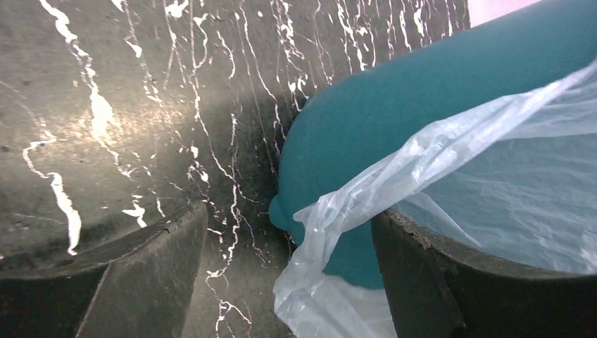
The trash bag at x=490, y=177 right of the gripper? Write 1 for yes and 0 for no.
1
